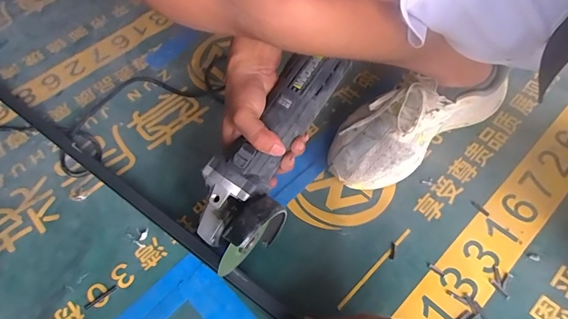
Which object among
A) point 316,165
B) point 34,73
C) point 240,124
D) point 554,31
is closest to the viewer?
point 554,31

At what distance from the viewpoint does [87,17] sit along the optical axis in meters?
0.79

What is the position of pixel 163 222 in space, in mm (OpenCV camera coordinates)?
(-160, 84, 526)

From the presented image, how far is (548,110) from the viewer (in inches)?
23.02

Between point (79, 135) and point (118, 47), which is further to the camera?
point (118, 47)

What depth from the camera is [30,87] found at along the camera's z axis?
689 millimetres

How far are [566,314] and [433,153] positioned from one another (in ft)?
0.79

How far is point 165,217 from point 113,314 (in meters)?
0.13

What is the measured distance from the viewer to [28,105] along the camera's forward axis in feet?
2.20

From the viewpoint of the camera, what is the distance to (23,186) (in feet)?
1.90

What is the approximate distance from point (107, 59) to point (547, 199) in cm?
73.2

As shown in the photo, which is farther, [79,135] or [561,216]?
[79,135]

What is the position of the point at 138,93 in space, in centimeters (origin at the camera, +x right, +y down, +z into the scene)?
(-24.8, -11.2, 67.0)

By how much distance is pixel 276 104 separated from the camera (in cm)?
44.8

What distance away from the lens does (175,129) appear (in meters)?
0.62

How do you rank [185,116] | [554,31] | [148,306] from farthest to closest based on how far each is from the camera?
[185,116] > [148,306] > [554,31]

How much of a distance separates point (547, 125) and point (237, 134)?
1.484 ft

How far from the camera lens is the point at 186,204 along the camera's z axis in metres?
0.55

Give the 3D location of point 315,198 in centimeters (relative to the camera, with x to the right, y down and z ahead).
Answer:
(4.3, 5.2, 53.7)

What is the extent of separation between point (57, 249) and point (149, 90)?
289 mm

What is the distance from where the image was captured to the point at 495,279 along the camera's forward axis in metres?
0.46

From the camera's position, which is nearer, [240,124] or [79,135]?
[240,124]

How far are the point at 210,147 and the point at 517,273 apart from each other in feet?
1.42
